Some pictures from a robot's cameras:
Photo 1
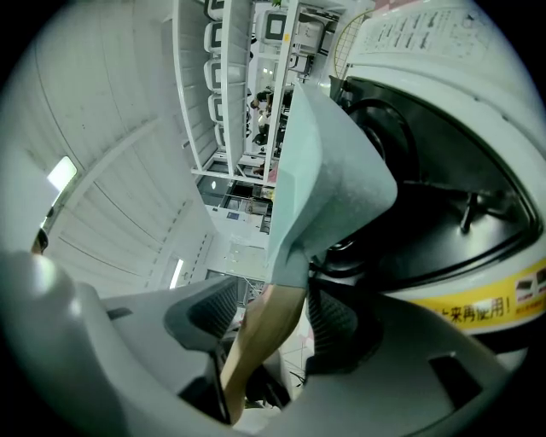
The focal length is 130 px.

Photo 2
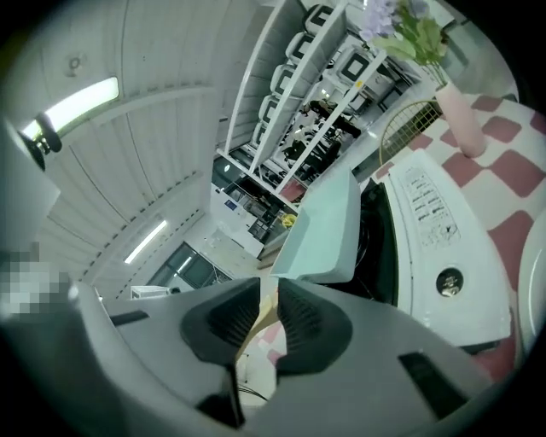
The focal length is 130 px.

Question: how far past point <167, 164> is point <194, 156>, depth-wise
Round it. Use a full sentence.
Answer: Compared with point <167, 164>, point <194, 156> is farther from the lens by 0.5m.

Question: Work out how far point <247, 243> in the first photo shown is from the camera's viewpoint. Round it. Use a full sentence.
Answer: The distance from the camera to point <247, 243> in the first photo shown comes out to 4.4m.

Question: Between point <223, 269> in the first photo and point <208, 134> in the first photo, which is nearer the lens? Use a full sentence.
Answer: Between point <223, 269> in the first photo and point <208, 134> in the first photo, the nearer to the camera turns out to be point <208, 134> in the first photo.

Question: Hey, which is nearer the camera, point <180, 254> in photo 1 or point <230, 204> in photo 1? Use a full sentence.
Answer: Point <180, 254> in photo 1 and point <230, 204> in photo 1 differ in depth, and the closer of them is point <180, 254> in photo 1.

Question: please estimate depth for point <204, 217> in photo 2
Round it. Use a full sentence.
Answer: The camera sees point <204, 217> in photo 2 at a depth of 4.4m.

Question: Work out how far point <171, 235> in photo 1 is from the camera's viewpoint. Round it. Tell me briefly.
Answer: Point <171, 235> in photo 1 is at a depth of 2.3m.

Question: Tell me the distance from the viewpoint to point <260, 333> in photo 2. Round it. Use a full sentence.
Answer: Seen from the camera, point <260, 333> in photo 2 lies at a depth of 0.3m.

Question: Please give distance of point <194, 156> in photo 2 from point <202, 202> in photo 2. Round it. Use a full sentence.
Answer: Between point <194, 156> in photo 2 and point <202, 202> in photo 2, the distance is 2.0m.

